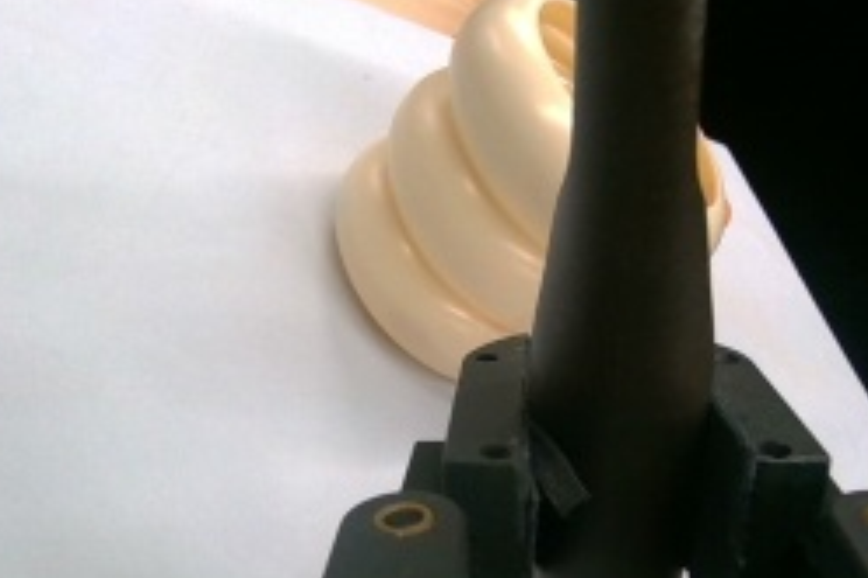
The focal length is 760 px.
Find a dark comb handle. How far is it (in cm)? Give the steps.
Location: (617, 303)
Opposite edges: (530, 392), (708, 392)
Size in pixels = 708 - 530 = 178 px
True size ≈ 2.1 cm
Depth = focal length × true size / size in pixels = 760 × 2.1 / 178 = 9.0 cm
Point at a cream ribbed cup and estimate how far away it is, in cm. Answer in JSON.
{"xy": [432, 211], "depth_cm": 21.9}
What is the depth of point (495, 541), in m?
0.080
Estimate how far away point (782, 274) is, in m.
0.550
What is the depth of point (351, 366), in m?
0.240
